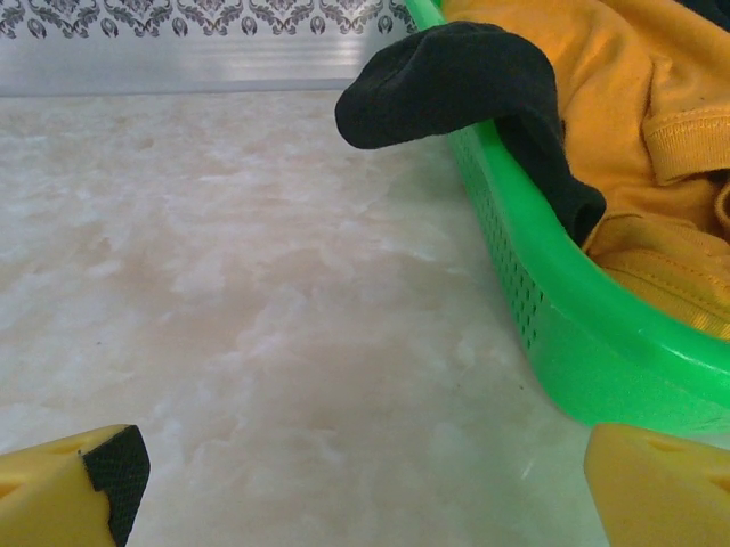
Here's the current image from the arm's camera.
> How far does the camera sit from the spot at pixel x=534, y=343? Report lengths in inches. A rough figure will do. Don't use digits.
seven inches
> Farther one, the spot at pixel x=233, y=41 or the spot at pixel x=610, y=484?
the spot at pixel x=233, y=41
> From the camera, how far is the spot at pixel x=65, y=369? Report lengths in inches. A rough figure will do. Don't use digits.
eight inches
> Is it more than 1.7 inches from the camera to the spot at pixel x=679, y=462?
yes
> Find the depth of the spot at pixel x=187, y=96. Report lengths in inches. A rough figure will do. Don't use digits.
fifteen inches
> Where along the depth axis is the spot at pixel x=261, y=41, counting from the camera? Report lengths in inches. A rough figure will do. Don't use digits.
sixteen inches
